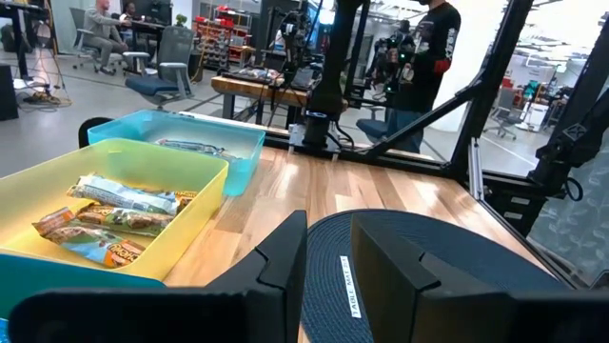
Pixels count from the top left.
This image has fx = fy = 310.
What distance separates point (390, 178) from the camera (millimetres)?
728 mm.
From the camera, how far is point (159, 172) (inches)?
19.3 in.
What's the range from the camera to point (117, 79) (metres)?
5.163 m.
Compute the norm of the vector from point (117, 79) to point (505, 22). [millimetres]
5916 mm.
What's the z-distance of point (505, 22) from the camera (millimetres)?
671 mm.
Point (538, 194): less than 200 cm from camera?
Yes.
